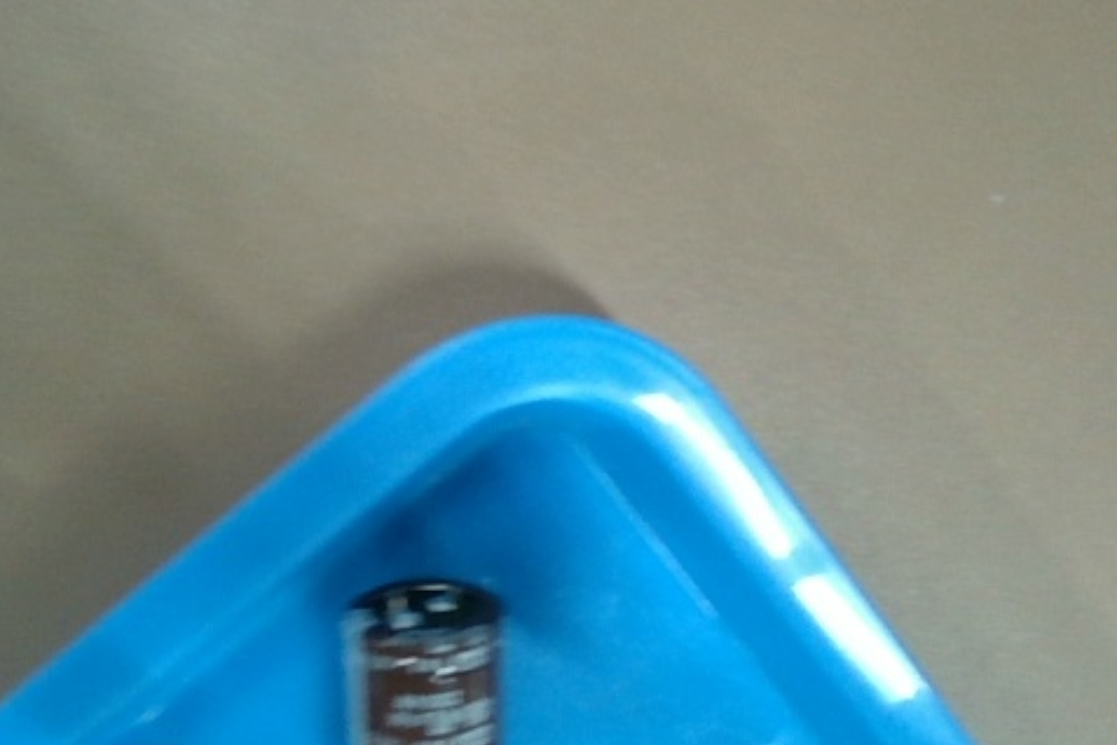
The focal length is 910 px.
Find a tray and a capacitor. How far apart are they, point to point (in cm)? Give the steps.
Tray: at (551, 371), depth ≈ 14.6 cm
Capacitor: at (427, 718), depth ≈ 15.5 cm
Offset in the image plane ≈ 6.2 cm
Depth offset = 15.5 - 14.6 = 0.9 cm
Total distance = sqrt(offset in the image plane^2 + depth offset^2) = sqrt(6.2^2 + 0.9^2) = 6.3 cm
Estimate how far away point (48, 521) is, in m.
0.177
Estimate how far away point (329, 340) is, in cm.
17.3
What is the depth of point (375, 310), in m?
0.173
